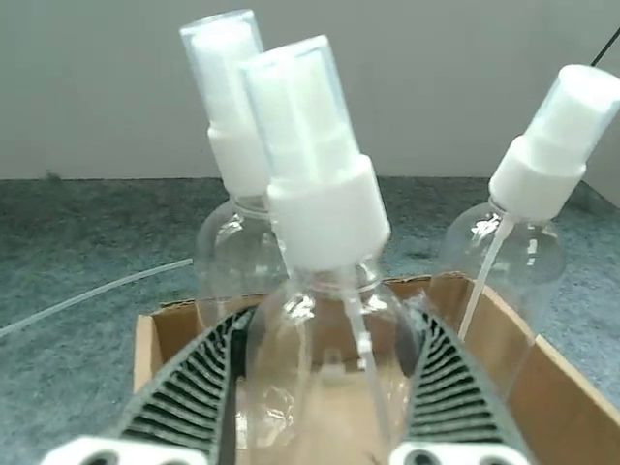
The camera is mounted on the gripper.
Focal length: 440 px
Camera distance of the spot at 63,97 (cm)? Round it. 32 cm from the camera.
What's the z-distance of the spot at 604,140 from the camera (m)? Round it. Around 0.49 m.
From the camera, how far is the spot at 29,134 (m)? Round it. Looks like 0.32 m.
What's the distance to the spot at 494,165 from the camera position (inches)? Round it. The camera is 18 in from the spot at 494,165.
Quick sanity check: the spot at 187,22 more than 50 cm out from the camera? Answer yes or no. no
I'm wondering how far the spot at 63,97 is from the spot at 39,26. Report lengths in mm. 48 mm or so.
